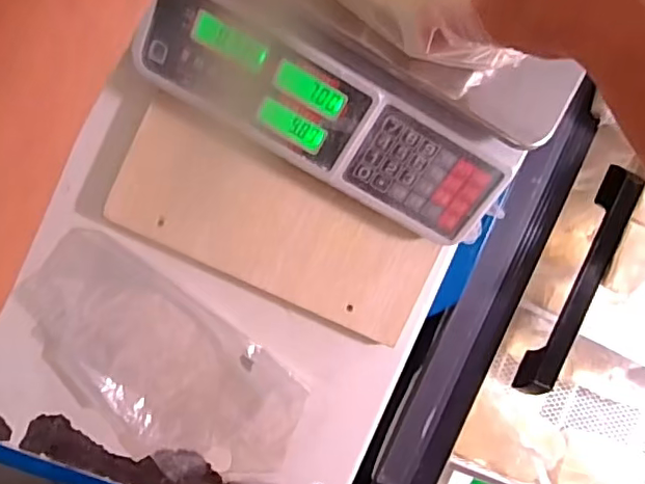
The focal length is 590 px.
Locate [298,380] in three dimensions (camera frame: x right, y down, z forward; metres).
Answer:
(-0.024, 0.138, 0.578)

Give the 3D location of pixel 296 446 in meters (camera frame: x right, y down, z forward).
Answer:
(-0.026, 0.206, 0.582)

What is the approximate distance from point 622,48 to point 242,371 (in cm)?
41.2

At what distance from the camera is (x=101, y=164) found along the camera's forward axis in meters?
0.543

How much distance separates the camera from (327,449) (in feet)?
1.933

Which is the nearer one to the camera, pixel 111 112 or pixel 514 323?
pixel 111 112

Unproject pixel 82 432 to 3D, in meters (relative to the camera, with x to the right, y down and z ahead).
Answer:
(-0.229, 0.182, 0.552)

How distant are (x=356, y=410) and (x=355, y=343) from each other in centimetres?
7.3

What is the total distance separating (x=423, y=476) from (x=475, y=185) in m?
0.340

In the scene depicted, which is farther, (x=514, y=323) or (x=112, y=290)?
(x=514, y=323)

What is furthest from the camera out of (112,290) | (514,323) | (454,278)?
(514,323)

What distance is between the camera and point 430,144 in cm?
50.4

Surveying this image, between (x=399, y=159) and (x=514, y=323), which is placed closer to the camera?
(x=399, y=159)

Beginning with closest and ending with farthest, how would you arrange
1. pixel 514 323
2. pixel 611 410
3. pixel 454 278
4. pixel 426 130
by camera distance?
1. pixel 426 130
2. pixel 454 278
3. pixel 514 323
4. pixel 611 410

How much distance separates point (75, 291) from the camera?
0.547m

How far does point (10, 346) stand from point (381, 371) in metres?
0.354

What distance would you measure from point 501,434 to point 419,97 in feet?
2.238

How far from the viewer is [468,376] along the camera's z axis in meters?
0.653

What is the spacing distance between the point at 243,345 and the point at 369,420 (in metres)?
0.154

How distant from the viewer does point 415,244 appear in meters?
0.578

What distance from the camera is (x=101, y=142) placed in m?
0.542

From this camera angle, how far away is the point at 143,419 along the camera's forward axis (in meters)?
0.553

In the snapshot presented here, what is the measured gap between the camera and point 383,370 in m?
0.593
